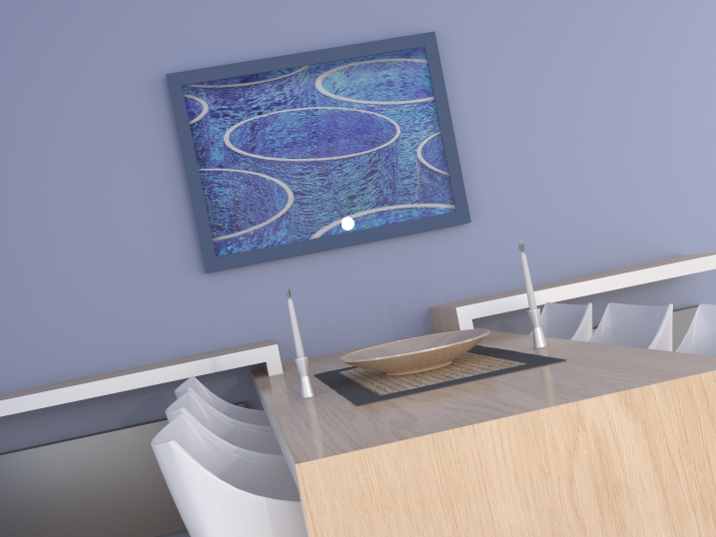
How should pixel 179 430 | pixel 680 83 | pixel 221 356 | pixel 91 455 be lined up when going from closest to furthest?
pixel 179 430 → pixel 221 356 → pixel 91 455 → pixel 680 83

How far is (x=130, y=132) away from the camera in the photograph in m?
3.99

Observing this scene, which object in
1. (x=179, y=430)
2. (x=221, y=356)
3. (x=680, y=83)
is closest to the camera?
(x=179, y=430)

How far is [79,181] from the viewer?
3.95 m

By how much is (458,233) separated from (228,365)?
1321 millimetres

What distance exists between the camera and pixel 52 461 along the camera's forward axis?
381 centimetres

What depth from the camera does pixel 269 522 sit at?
188cm

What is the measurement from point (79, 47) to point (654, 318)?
271cm

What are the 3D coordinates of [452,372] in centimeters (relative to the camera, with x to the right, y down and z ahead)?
(28, 31, 261)

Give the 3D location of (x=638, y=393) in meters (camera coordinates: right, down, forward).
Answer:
(0.59, 0.26, 1.85)

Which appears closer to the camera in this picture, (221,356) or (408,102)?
(221,356)

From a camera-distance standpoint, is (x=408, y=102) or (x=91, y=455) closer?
(x=91, y=455)

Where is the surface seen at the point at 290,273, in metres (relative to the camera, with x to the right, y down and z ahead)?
(-0.31, 0.03, 4.09)

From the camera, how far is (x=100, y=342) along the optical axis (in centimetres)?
394

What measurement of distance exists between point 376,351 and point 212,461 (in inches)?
35.4

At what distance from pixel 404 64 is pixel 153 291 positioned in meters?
1.56

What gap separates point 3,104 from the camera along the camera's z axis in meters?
3.91

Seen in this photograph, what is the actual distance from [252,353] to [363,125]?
1215 mm

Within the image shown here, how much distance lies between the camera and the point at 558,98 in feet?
14.2

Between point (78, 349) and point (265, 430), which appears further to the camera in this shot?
point (78, 349)

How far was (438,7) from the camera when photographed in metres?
4.24

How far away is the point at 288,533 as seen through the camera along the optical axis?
188cm

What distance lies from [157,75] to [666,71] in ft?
8.06
